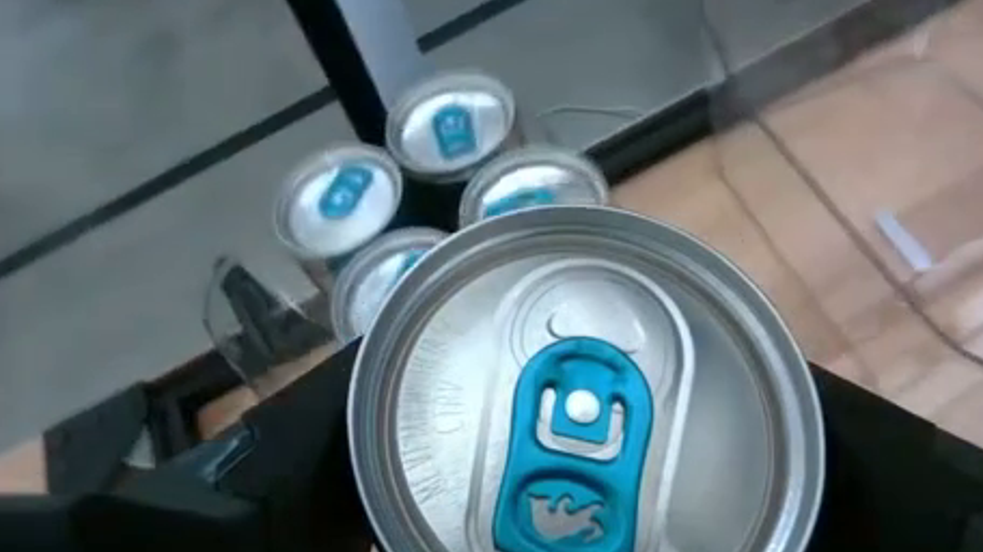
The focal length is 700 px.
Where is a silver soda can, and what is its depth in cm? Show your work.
Position in the image: (583, 412)
Edge pixels: (348, 420), (820, 414)
Size in the image = √((820 − 348)² + (420 − 414)²) = 472 px
True size ≈ 5.3 cm
Depth = focal length × true size ÷ size in the image = 700 × 5.3 ÷ 472 = 7.9 cm
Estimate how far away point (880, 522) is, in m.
0.065
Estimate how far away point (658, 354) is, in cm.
8.1
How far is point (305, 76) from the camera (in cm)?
185.3
